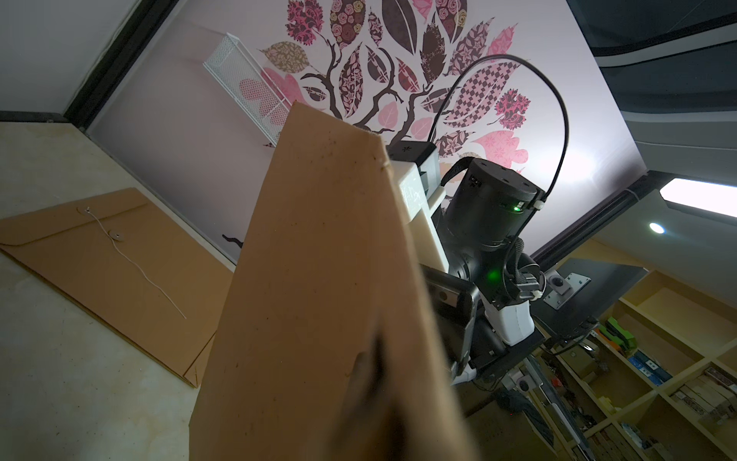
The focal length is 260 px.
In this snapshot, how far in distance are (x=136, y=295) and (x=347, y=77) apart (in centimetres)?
54.8

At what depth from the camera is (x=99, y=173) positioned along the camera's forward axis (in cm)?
49.6

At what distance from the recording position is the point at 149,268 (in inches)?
17.81

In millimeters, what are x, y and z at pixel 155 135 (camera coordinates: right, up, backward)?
(-495, 185, -589)

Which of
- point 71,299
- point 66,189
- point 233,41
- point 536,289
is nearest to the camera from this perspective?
point 536,289

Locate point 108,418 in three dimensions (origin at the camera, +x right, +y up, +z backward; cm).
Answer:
(-30.9, -21.6, -30.2)

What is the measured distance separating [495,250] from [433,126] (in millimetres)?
424

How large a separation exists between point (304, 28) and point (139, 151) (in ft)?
1.52

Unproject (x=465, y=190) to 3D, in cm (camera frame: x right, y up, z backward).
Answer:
(8.5, 2.6, -23.2)

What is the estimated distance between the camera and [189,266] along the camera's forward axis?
20.45 inches

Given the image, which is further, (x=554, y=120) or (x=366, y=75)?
(x=554, y=120)

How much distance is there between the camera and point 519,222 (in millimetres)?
238

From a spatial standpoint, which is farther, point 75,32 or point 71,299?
point 75,32

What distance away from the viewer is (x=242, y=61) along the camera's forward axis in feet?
1.81

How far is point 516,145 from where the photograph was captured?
63.1 cm

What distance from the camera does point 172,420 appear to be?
34.6cm

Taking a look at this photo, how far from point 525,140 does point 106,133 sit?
97.7 centimetres

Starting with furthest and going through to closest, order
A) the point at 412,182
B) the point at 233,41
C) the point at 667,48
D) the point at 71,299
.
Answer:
the point at 667,48, the point at 233,41, the point at 71,299, the point at 412,182

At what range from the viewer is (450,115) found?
1.990 ft

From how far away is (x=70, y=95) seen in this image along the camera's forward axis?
0.52 metres

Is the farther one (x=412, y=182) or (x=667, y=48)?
(x=667, y=48)

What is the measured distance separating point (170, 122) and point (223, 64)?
17.8 centimetres

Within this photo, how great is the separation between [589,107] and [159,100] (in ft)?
3.23
